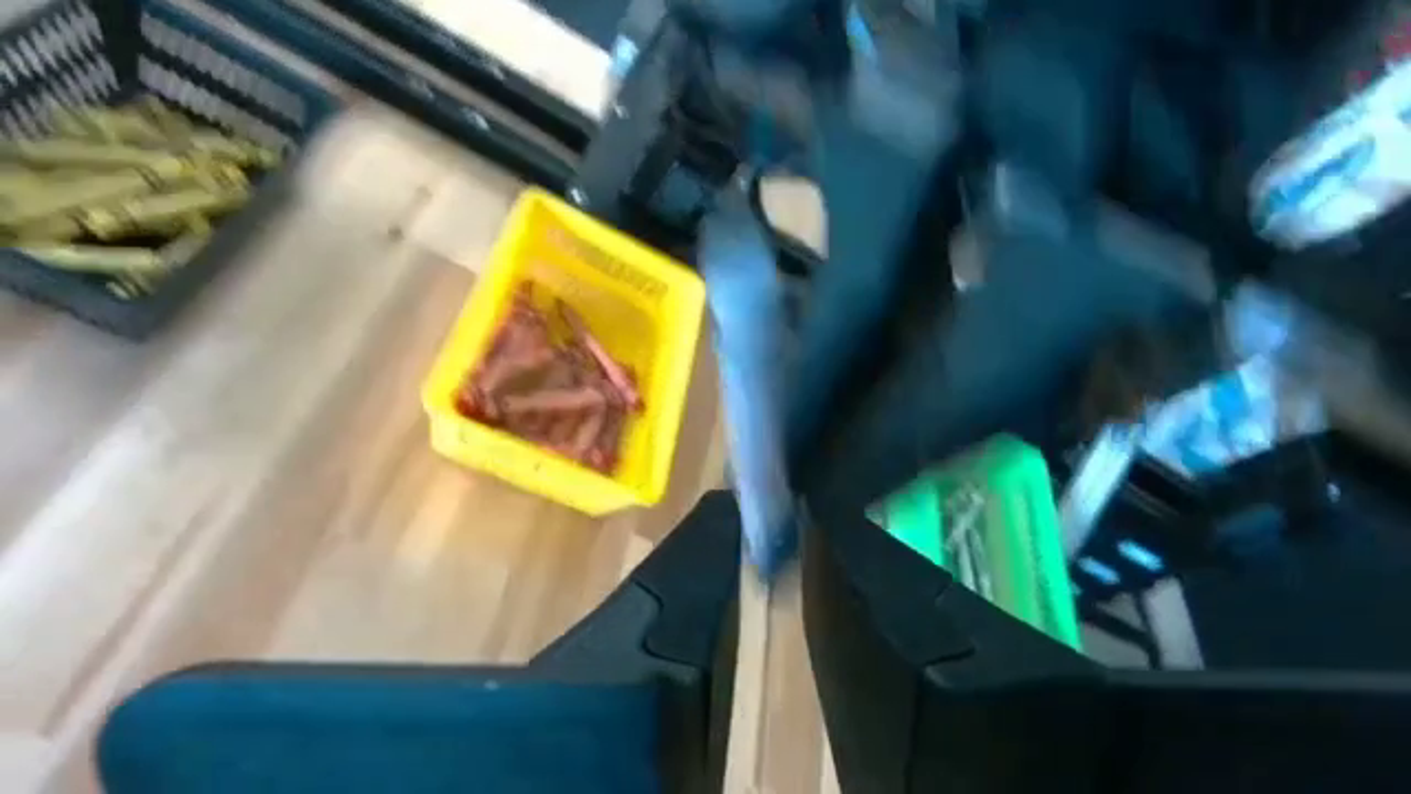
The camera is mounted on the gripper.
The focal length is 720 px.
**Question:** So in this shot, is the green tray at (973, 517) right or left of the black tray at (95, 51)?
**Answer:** Right

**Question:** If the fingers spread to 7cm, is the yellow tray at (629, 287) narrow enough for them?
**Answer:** No

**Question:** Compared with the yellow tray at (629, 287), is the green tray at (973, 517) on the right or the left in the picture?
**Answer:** Right

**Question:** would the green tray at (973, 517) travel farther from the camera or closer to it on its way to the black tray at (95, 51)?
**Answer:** Closer

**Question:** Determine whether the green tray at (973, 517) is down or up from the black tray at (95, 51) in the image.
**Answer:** Down

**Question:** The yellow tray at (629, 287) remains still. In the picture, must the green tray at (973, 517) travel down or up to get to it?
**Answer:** Up

